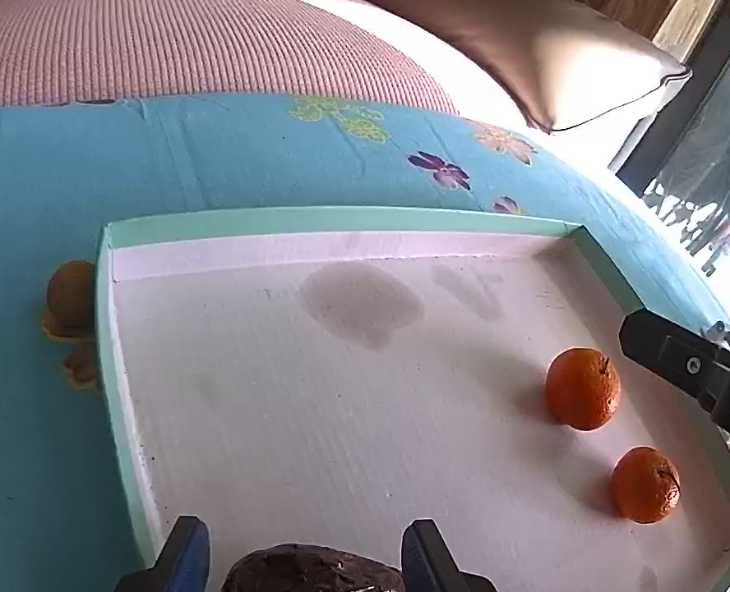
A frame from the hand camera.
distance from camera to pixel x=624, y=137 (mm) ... 669
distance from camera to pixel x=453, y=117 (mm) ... 451
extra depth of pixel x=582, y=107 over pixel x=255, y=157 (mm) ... 290
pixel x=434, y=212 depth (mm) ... 254
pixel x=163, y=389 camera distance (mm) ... 166
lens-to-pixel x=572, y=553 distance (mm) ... 179
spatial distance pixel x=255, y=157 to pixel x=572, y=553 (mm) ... 268
